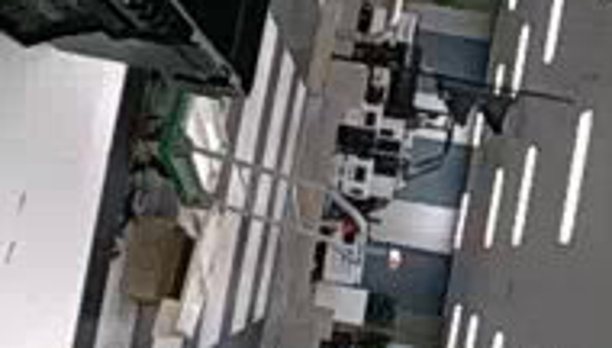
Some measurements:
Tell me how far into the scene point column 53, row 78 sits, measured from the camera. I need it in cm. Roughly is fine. Roughly 52 centimetres from the viewpoint.
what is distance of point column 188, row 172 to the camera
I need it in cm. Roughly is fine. Close to 279 centimetres.
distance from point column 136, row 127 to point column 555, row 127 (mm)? ~6510 millimetres
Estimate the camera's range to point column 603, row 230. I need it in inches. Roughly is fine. Close to 224 inches.
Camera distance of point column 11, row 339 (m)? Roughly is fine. Depth: 0.52 metres.
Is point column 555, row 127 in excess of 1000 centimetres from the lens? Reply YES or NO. NO
